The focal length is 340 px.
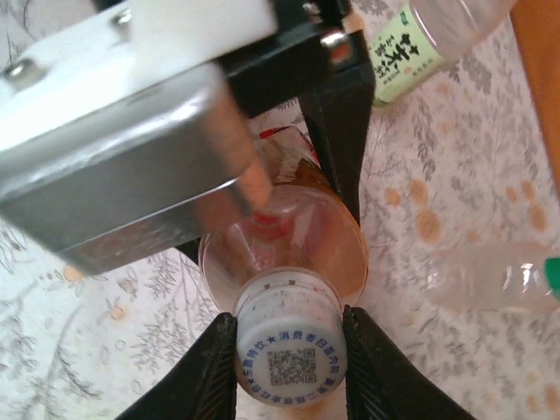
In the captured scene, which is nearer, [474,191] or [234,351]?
[234,351]

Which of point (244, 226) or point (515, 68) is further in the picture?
point (515, 68)

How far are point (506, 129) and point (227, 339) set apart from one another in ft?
1.76

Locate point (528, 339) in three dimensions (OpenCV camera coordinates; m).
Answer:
(0.294, 0.151, 0.402)

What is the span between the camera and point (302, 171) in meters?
0.13

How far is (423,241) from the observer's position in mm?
370

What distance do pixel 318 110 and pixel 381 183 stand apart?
273mm

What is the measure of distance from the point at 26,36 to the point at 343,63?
0.28 meters

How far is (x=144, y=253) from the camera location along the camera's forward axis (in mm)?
61

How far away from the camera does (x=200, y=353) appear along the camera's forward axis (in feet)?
0.24

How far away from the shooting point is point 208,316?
26.7 cm

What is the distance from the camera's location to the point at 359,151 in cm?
12.1

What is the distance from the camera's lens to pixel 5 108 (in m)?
0.05

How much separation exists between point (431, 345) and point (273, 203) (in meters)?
0.31

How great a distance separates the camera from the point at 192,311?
0.26m

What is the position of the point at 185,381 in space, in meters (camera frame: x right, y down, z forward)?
(-0.018, 0.032, 0.064)

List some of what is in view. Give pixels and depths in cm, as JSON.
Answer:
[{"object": "white cap", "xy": [287, 367], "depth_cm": 8.0}]

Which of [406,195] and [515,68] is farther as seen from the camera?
[515,68]
